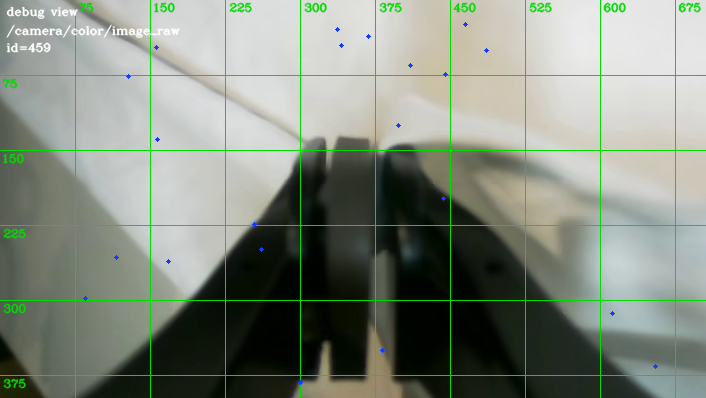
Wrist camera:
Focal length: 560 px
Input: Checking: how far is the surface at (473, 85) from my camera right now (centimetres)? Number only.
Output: 16.8
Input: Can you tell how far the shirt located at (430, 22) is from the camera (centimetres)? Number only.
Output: 17.7
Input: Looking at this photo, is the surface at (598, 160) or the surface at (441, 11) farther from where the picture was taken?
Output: surface at (441, 11)
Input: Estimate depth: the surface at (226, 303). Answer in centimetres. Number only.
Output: 7.6
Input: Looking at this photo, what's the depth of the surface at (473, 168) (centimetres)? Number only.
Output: 16.9
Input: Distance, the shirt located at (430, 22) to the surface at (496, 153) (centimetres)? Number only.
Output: 4.7
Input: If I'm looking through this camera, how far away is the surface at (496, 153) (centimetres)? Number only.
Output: 16.4
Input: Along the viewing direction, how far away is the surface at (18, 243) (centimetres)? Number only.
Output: 36.4
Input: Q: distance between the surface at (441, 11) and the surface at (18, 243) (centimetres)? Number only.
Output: 32.1
